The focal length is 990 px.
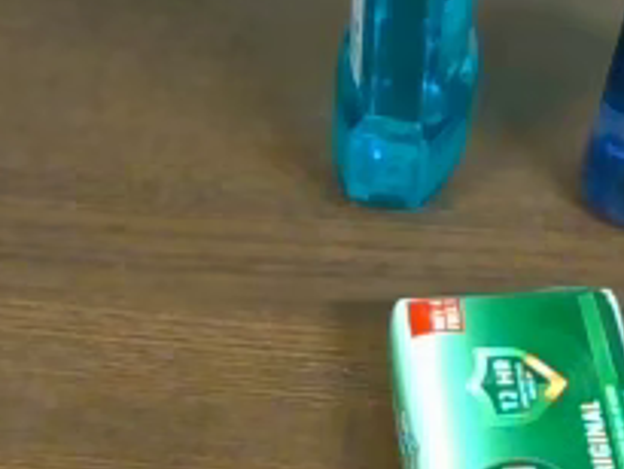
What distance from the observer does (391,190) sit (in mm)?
283

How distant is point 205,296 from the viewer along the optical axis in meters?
0.272

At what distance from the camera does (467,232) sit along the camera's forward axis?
0.944 ft

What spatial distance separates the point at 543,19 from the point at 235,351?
179 millimetres

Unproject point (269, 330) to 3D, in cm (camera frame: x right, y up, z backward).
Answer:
(-1.0, -2.5, -26.4)

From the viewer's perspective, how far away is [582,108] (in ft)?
1.069

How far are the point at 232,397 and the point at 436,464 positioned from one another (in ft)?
0.211

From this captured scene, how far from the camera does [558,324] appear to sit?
22.8 centimetres

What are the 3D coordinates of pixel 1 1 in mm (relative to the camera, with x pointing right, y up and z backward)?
(-101, 76, -356)

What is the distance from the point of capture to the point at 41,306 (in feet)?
0.884

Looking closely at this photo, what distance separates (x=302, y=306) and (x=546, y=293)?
0.068 metres

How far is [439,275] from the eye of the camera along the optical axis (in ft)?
0.908

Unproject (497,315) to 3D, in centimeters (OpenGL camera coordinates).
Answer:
(4.4, -1.9, -23.1)

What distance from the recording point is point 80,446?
9.48 inches

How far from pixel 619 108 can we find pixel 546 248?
45 mm

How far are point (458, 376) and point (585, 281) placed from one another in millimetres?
74

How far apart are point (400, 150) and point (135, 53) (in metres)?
0.110

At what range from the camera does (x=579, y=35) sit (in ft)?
1.157
